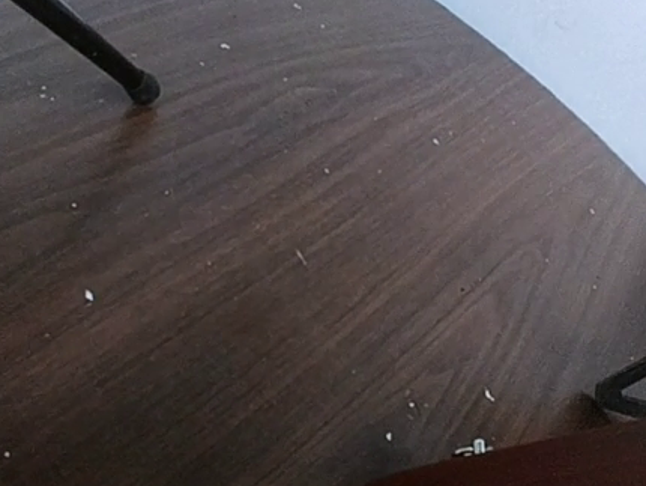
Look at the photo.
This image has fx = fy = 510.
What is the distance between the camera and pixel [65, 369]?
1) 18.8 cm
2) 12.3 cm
1
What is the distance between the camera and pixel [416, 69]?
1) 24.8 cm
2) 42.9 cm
2
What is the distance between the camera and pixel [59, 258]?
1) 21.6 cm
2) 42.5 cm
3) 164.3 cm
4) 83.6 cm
1
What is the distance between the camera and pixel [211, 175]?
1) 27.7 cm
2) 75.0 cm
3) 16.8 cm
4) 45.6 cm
1
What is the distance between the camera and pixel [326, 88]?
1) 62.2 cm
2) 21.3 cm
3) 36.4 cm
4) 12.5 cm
3
